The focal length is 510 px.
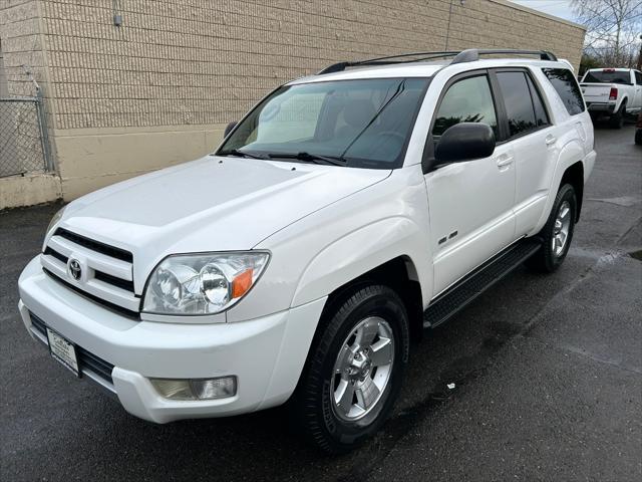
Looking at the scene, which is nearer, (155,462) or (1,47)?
(155,462)

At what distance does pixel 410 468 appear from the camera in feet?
8.07

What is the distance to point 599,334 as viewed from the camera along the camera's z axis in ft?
12.4

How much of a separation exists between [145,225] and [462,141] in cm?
165

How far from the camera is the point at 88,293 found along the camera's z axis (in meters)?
2.30

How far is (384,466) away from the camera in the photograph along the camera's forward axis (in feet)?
8.13

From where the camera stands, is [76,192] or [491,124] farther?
[76,192]

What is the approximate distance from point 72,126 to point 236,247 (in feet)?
19.8

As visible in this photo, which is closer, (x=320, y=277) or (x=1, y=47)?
(x=320, y=277)

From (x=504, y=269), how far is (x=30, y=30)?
21.7 feet

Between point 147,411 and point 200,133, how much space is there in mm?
7131

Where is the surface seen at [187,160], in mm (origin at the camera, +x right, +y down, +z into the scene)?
(-2206, -1330, 8469)

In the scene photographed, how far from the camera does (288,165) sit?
297 cm

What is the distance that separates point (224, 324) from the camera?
6.49 ft

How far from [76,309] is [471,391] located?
2222 mm

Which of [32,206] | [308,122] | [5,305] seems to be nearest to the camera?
[308,122]

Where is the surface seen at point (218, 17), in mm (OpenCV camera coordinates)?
(-1666, -3616, 8328)

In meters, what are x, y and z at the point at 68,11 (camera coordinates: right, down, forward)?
(-3.29, -2.99, 6.70)

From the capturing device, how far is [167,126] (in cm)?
811

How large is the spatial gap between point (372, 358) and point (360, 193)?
849 millimetres

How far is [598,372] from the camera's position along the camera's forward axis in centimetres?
329

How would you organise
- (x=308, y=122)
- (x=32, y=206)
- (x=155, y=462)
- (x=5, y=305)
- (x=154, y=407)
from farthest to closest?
1. (x=32, y=206)
2. (x=5, y=305)
3. (x=308, y=122)
4. (x=155, y=462)
5. (x=154, y=407)

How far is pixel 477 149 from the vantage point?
272 cm
